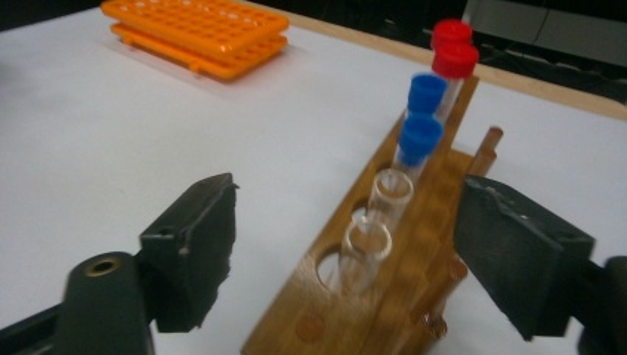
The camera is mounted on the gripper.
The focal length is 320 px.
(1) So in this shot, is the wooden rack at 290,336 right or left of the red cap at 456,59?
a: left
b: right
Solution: a
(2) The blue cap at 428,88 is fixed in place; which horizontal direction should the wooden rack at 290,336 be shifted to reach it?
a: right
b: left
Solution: a
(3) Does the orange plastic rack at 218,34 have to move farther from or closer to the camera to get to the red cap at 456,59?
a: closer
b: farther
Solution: a
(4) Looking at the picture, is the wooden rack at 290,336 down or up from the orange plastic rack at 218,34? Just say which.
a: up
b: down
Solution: b
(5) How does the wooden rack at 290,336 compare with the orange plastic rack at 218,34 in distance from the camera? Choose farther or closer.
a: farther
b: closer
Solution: b
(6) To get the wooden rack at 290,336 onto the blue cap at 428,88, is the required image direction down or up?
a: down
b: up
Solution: b
